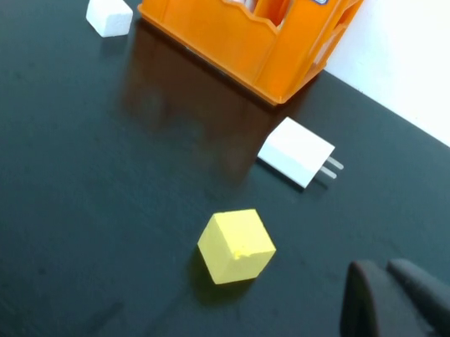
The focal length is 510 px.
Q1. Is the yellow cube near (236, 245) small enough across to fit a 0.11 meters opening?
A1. yes

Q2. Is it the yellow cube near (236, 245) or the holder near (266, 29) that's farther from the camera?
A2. holder

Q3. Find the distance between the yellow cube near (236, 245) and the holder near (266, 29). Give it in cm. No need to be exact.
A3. 24

